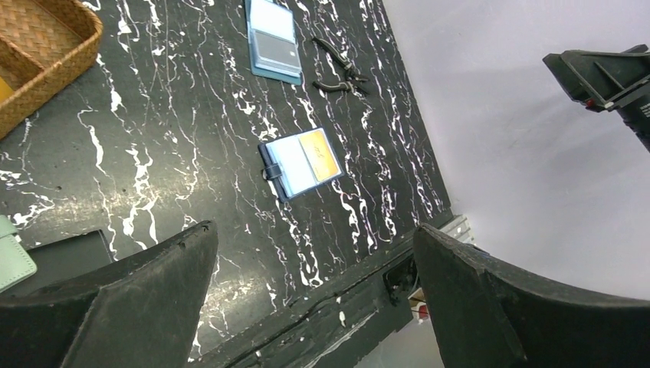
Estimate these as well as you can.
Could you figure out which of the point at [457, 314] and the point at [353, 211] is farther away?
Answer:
the point at [353, 211]
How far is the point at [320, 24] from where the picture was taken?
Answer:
71.0 centimetres
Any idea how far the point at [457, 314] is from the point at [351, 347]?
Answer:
53.0 centimetres
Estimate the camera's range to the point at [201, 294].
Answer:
13.0 centimetres
